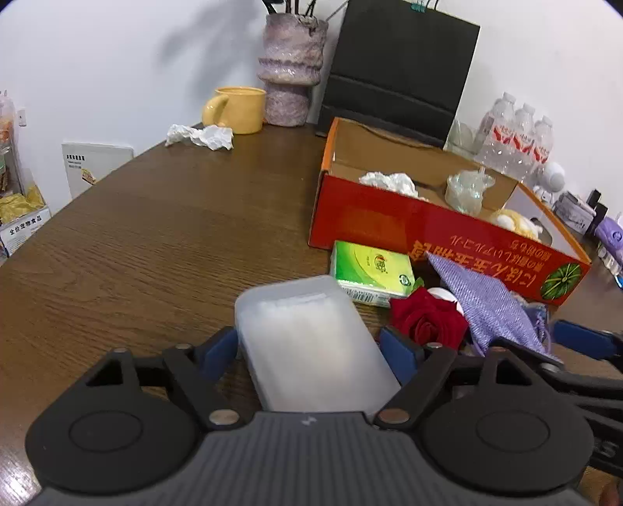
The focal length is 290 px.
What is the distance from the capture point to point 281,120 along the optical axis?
54.6cm

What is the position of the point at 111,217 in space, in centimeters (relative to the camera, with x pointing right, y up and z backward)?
(-20.1, 4.4, -24.4)

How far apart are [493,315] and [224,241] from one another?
22.3 cm

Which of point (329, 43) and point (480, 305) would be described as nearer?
point (480, 305)

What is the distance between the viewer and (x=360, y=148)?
0.408 metres

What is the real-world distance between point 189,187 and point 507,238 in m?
0.335

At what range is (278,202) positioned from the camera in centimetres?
31.2

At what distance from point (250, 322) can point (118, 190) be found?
273 millimetres

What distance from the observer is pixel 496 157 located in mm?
554

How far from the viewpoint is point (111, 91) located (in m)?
0.634

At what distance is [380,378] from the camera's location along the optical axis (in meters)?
0.119

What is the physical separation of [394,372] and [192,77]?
792mm

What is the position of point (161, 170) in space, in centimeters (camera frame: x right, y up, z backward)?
(-19.4, 11.8, -33.1)

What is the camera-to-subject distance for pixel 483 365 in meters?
0.079

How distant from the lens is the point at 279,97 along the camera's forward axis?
51.5 centimetres

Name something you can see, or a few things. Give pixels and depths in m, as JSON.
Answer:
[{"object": "yellow mug", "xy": [237, 109], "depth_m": 0.444}, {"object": "vase", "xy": [289, 66], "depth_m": 0.462}, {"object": "translucent white plastic box", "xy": [311, 343], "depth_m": 0.129}, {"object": "black paper bag", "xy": [397, 66], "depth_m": 0.436}, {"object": "red cardboard box", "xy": [389, 222], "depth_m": 0.229}, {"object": "green packet", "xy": [370, 269], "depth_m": 0.218}]

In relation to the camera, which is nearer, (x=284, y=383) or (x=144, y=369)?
(x=144, y=369)
